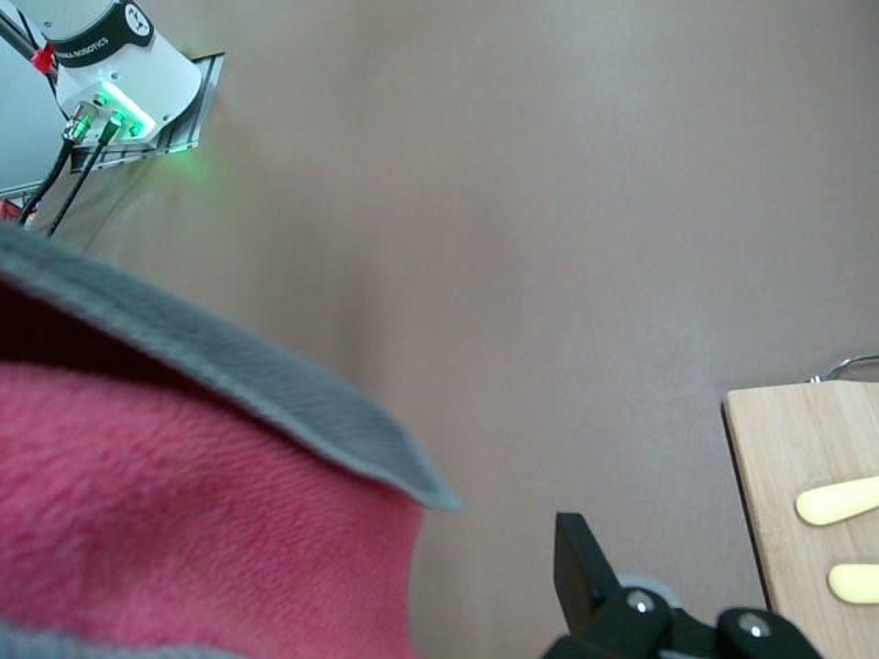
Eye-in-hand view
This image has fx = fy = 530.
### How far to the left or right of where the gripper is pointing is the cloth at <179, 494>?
49 millimeters to the left.

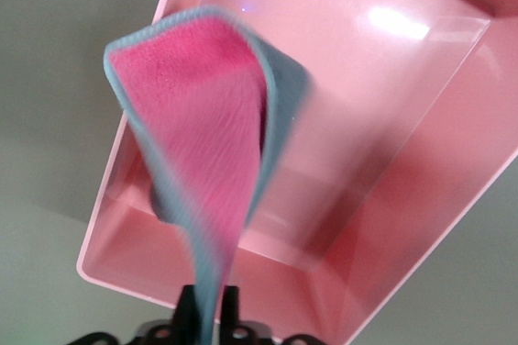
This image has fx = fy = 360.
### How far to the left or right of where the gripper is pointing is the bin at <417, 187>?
165 millimeters to the right.

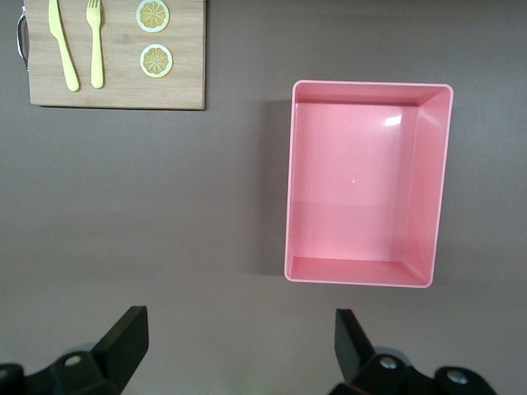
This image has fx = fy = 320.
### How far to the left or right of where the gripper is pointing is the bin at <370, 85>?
176 millimeters to the right.

